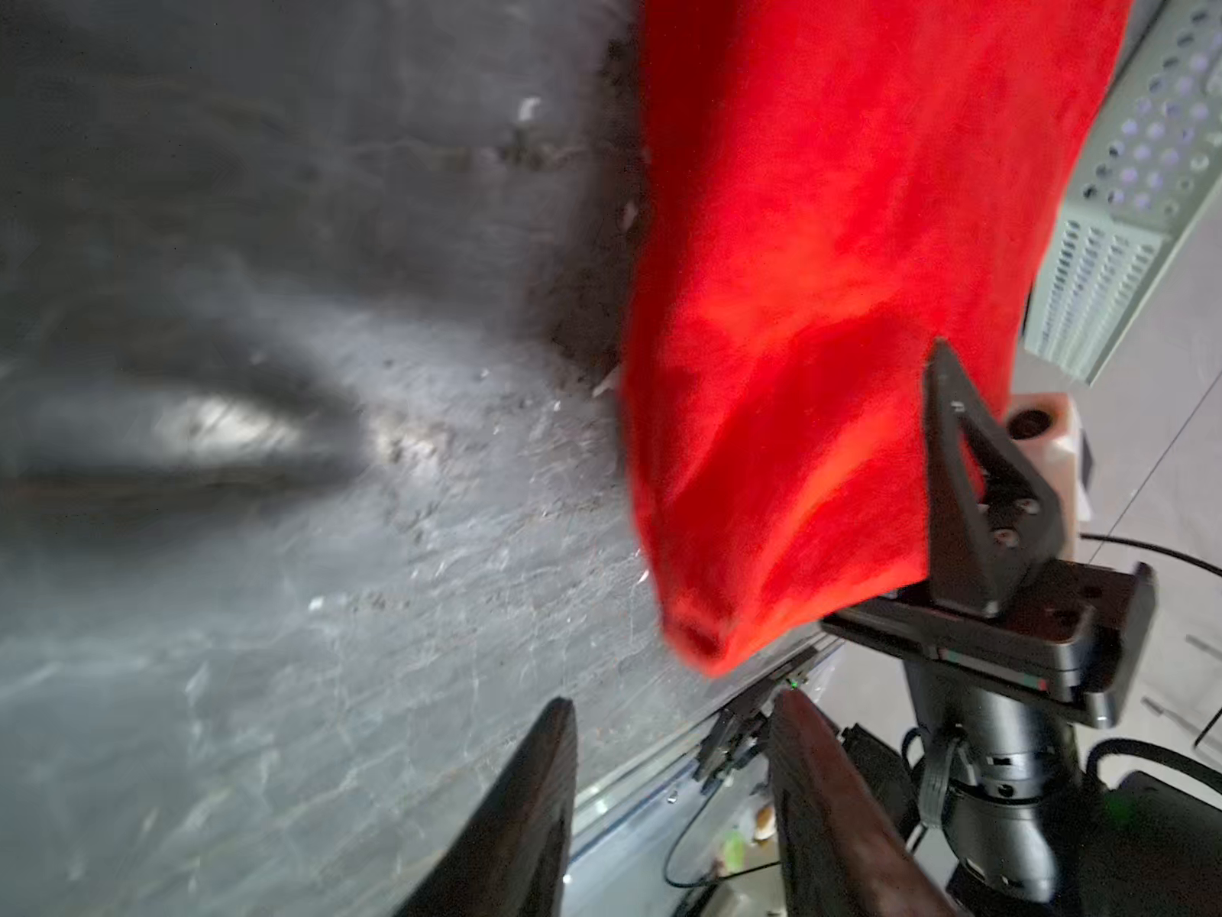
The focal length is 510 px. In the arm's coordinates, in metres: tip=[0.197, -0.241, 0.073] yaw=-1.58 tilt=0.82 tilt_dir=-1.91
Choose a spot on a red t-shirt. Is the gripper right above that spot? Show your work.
Red t-shirt: at (800, 318)
Spot straight below the gripper: (490, 535)
Error right in the image ≈ 0.068 m
Error up in the image ≈ 0.044 m
Image right, in the arm's axes = (cos(yaw), sin(yaw)) = (cos(-1.58), sin(-1.58)) = (-0.009, -1.000)
Image up, in the arm's axes = (-sin(yaw), cos(yaw)) = (1.000, -0.009)
Move = error right * image right + error up * image up = 0.068 * (-0.009, -1.000) + 0.044 * (1.000, -0.009) = (0.043, -0.068) m
Target = tip + move = (0.197, -0.241) + (0.043, -0.068) = (0.240, -0.309) m
Distance to move = sqrt(0.043^2 + (-0.068)^2) = 0.080 m
Lined up (within 0.02 m)? 0.080 >= 0.02, so no
